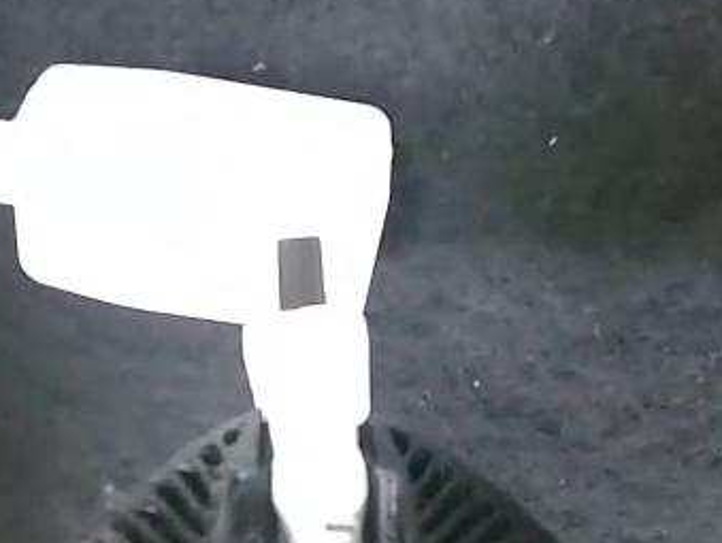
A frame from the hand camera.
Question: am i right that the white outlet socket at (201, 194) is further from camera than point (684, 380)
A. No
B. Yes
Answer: A

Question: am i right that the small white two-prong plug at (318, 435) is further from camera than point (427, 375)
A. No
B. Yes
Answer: A

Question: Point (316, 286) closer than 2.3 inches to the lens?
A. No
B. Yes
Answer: A

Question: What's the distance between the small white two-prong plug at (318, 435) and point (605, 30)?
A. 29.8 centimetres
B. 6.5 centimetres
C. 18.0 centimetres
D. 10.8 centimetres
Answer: B

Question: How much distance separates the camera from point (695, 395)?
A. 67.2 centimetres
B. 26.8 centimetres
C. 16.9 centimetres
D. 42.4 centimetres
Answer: C

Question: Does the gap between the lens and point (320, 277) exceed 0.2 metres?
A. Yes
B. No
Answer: B

